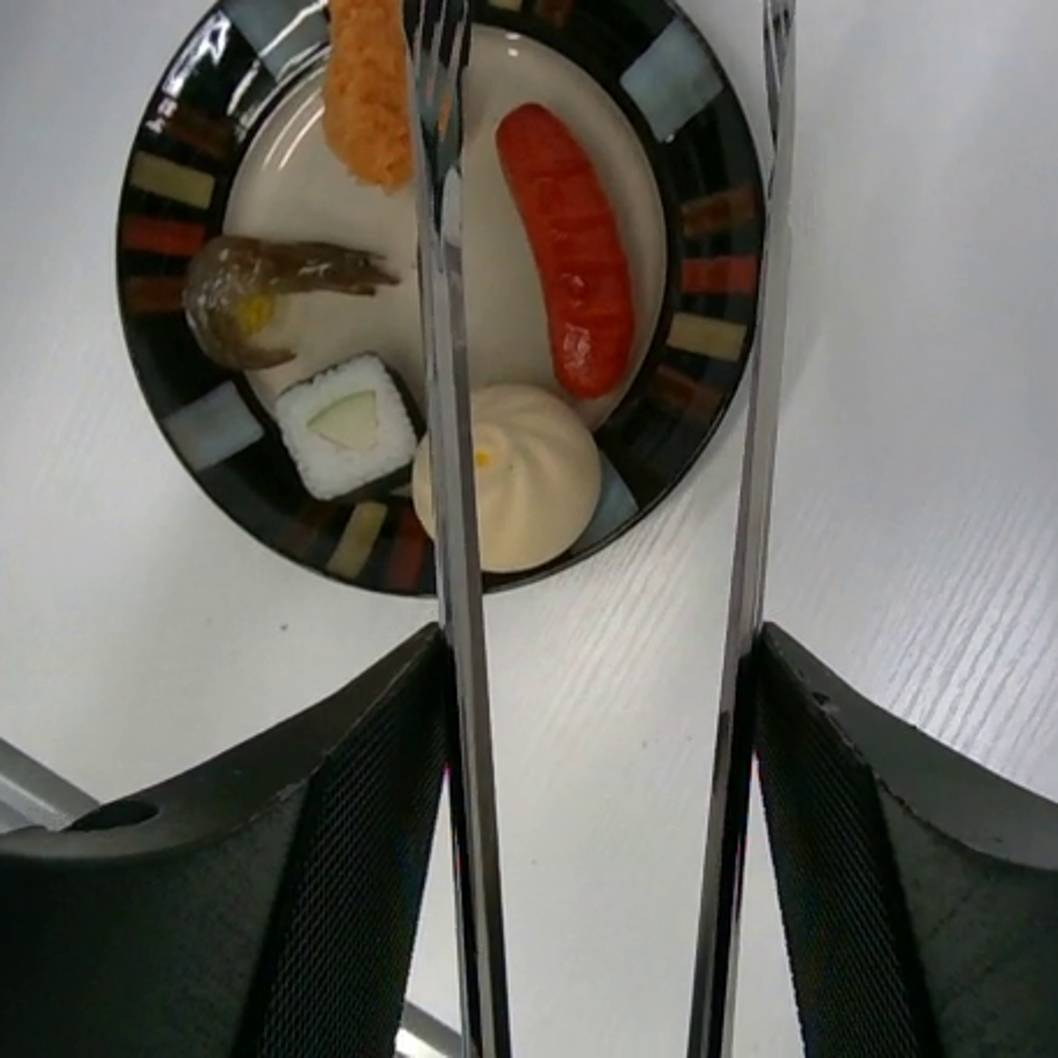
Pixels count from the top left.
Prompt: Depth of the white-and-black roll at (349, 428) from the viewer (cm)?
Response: 29.4cm from the camera.

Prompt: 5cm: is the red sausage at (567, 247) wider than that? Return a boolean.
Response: false

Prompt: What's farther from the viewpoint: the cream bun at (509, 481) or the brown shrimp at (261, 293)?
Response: The brown shrimp is more distant.

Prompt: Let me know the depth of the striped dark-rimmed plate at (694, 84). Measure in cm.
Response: Its depth is about 27.9cm.

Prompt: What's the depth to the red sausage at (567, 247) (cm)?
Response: The red sausage at (567, 247) sits about 27.9cm away.

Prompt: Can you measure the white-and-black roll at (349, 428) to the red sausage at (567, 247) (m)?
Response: Around 0.091m, point to point.

